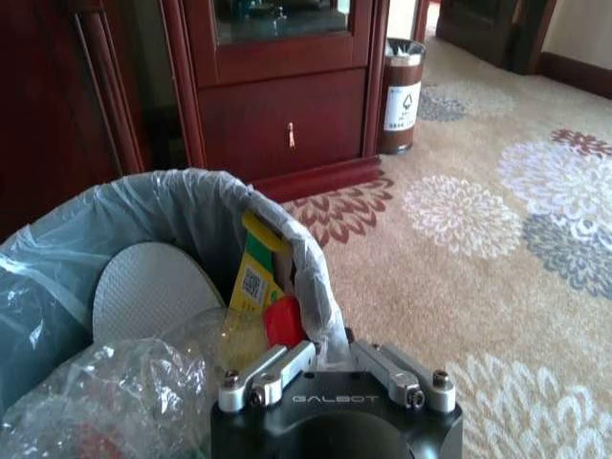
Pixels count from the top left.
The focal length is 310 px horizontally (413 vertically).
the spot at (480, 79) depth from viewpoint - 1.79 meters.
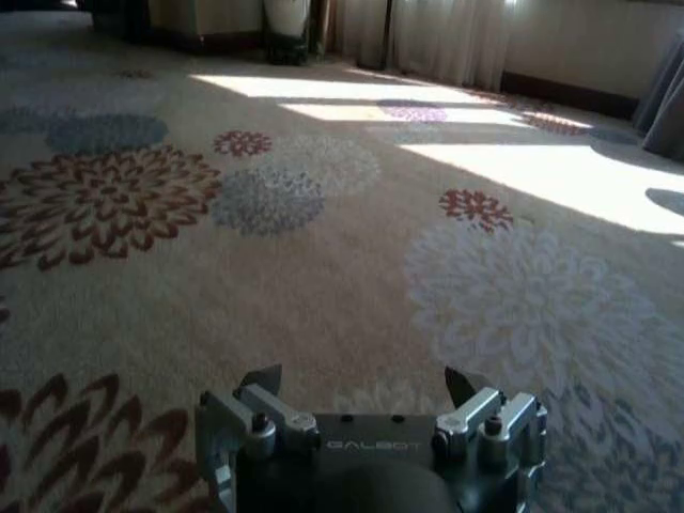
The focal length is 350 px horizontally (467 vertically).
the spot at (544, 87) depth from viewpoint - 2.23 meters.
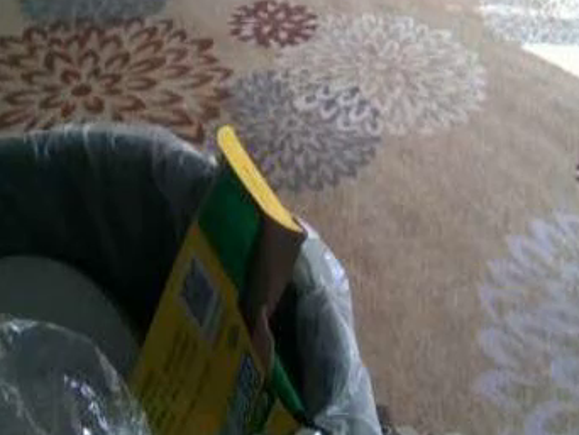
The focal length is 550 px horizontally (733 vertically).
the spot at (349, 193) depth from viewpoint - 0.87 meters.
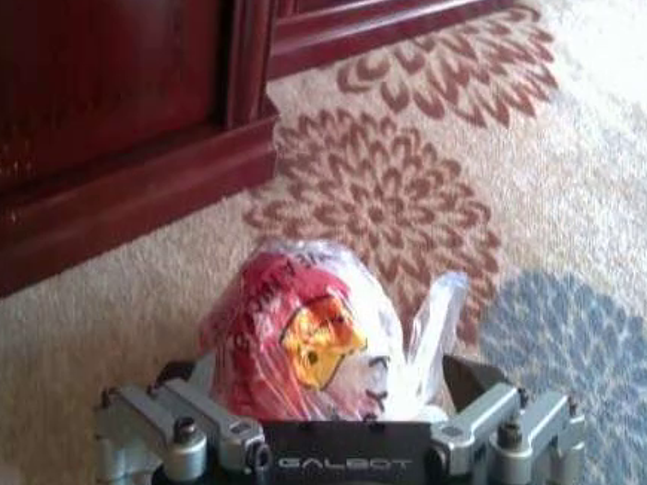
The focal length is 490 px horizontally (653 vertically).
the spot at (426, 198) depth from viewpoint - 0.60 meters.
